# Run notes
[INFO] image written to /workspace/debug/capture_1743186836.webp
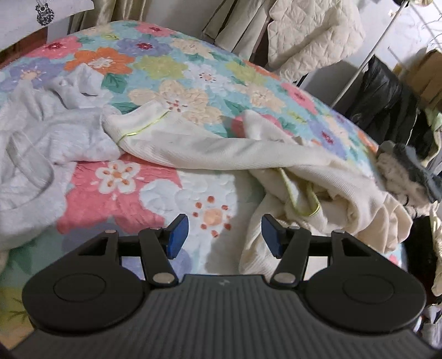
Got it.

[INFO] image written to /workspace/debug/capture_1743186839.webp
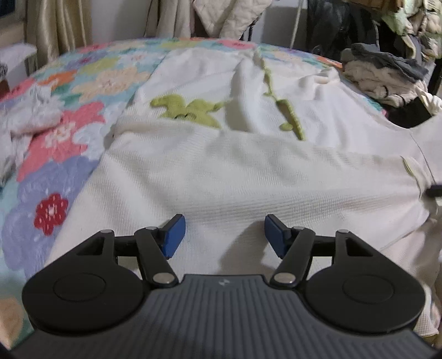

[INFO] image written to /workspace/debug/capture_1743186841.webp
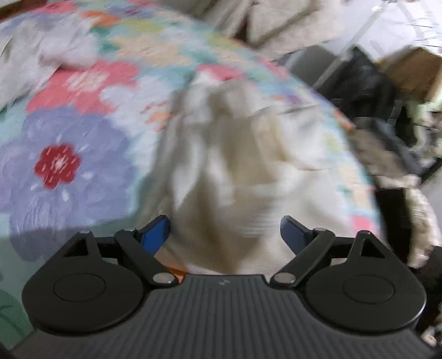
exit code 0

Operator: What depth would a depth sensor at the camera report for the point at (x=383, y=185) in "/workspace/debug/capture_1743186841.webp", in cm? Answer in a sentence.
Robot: The point at (x=383, y=185) in "/workspace/debug/capture_1743186841.webp" is at a depth of 50.6 centimetres.
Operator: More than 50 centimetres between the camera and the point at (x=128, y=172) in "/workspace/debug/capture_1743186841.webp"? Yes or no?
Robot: no
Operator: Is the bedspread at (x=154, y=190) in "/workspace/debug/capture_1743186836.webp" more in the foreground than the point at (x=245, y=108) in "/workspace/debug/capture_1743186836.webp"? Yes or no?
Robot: yes
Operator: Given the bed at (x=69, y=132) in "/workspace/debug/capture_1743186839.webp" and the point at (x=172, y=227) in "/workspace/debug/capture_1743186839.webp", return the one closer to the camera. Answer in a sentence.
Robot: Between the bed at (x=69, y=132) in "/workspace/debug/capture_1743186839.webp" and the point at (x=172, y=227) in "/workspace/debug/capture_1743186839.webp", the one that comes first in depth is the point at (x=172, y=227) in "/workspace/debug/capture_1743186839.webp".
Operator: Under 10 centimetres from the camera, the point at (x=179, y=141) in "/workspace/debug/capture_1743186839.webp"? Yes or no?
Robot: no
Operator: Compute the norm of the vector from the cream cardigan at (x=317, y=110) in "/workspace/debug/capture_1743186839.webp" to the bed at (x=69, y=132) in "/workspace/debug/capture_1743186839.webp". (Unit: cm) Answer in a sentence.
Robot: The distance separating the cream cardigan at (x=317, y=110) in "/workspace/debug/capture_1743186839.webp" and the bed at (x=69, y=132) in "/workspace/debug/capture_1743186839.webp" is roughly 39.3 centimetres.
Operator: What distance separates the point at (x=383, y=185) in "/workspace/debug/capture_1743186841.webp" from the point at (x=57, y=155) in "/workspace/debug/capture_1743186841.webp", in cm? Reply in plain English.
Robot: Straight-line distance, the point at (x=383, y=185) in "/workspace/debug/capture_1743186841.webp" to the point at (x=57, y=155) in "/workspace/debug/capture_1743186841.webp": 75.2 centimetres.
